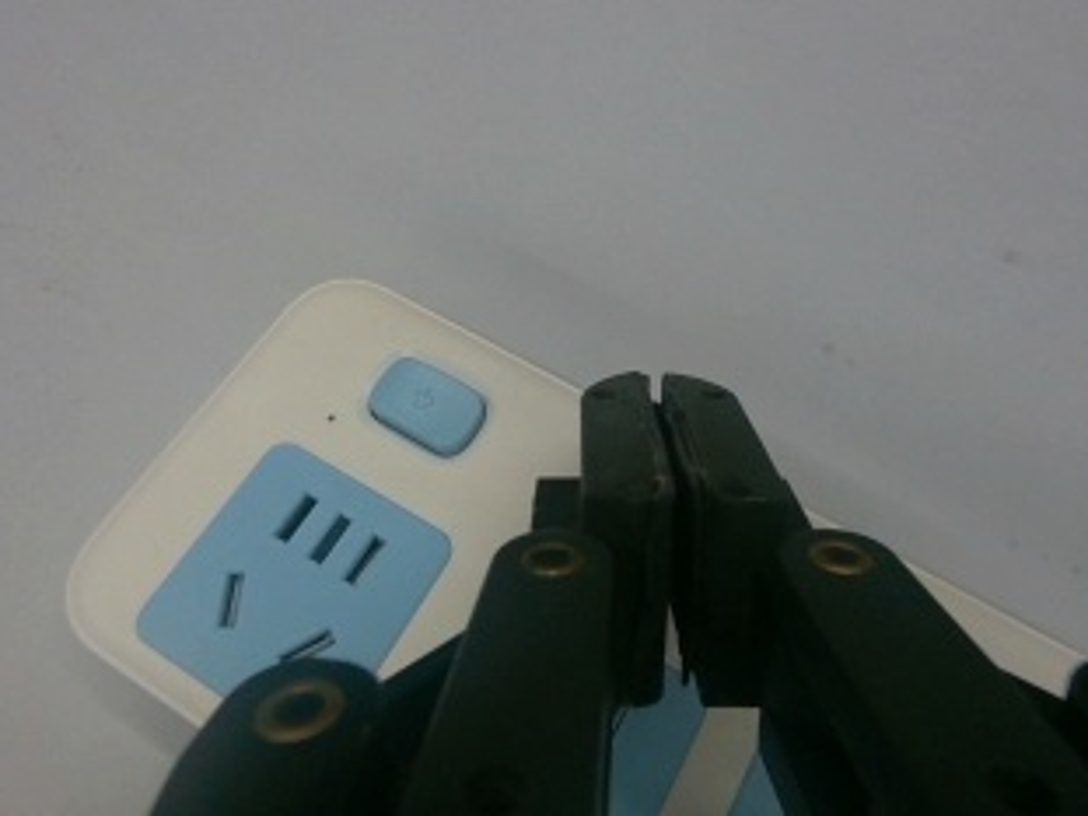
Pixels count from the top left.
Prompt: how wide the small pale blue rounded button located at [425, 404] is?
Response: 12 millimeters.

